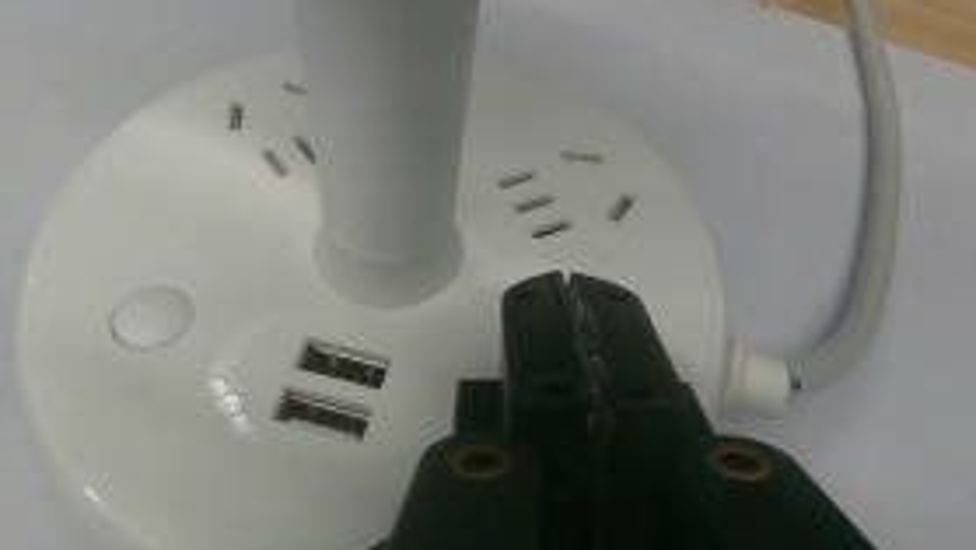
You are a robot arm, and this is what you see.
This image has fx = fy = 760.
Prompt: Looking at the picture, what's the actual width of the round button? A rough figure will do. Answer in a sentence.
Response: Width-wise, the round button comes in at 13 millimeters.

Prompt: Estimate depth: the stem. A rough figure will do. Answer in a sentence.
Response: From where the picture was taken, the stem is about 89 millimeters away.

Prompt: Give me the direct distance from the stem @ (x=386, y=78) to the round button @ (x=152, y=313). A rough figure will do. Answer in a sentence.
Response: Taking depth into account, the stem and the round button are 56 millimeters apart.

